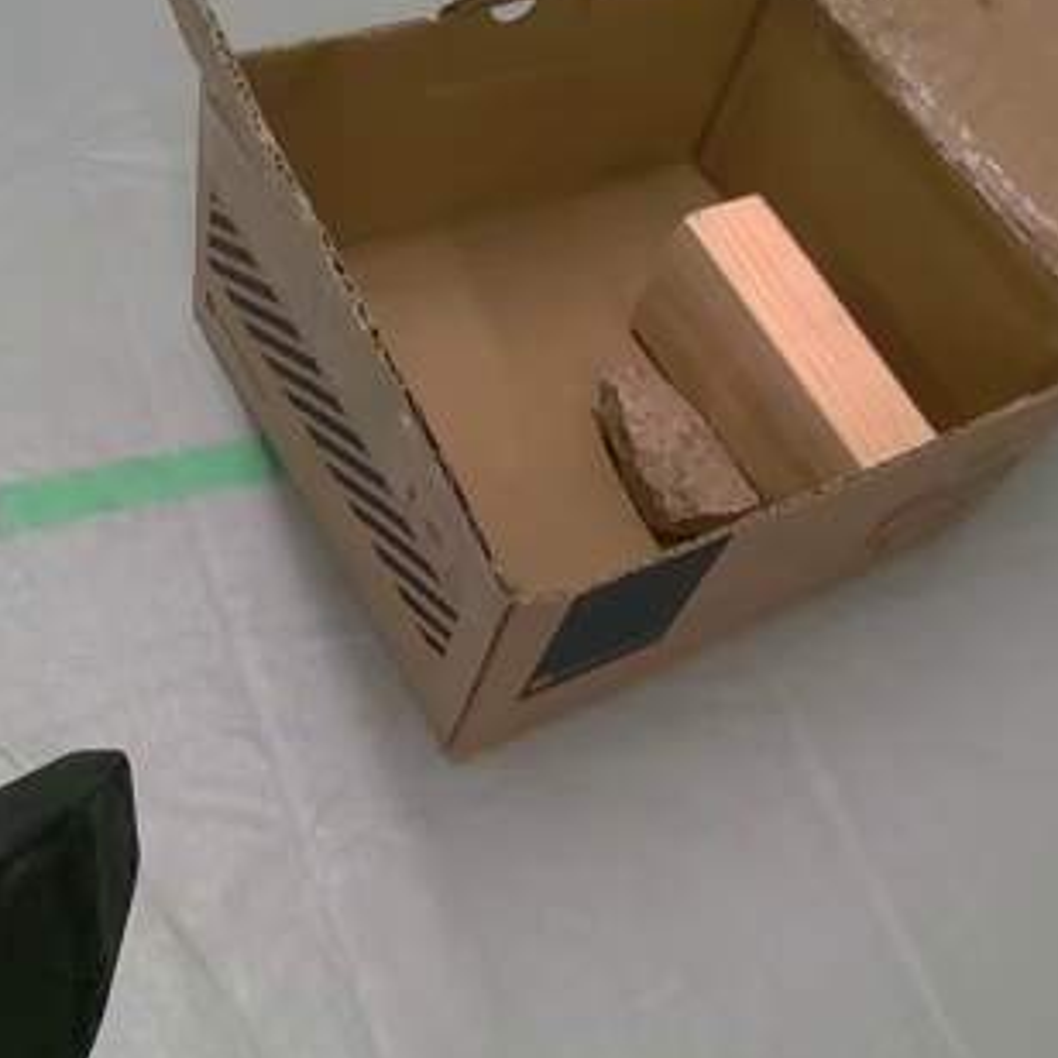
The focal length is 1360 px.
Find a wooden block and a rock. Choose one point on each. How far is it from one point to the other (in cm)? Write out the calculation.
Wooden block: pixel (743, 321), depth ≈ 45.3 cm
Rock: pixel (674, 465), depth ≈ 45.9 cm
Offset in the image plane ≈ 5.3 cm
Depth offset = 45.9 − 45.3 = 0.6 cm
Total distance = √(offset in the image plane² + depth offset²) = √(5.3² + 0.6²) = 5.3 cm
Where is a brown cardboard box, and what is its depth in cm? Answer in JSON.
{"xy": [1004, 139], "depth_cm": 44.0}
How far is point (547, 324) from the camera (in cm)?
50.8
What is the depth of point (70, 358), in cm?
46.3
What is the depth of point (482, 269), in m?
0.51
